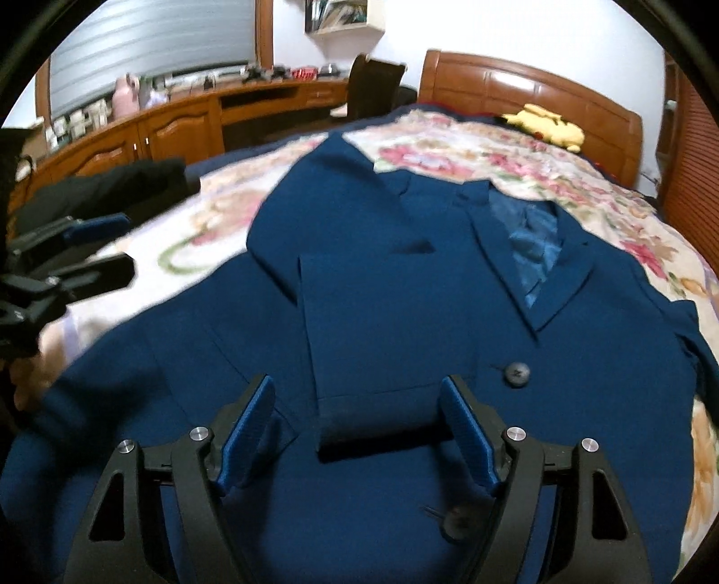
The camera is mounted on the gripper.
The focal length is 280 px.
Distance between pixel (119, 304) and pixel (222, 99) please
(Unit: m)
~1.169 m
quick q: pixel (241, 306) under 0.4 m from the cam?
Yes.
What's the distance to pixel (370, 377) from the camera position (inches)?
5.0 in from the camera.
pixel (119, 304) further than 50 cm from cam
No.
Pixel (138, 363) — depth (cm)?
The depth is 16.2 cm.
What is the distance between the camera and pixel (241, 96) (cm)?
Somewhere near 95.3 cm.
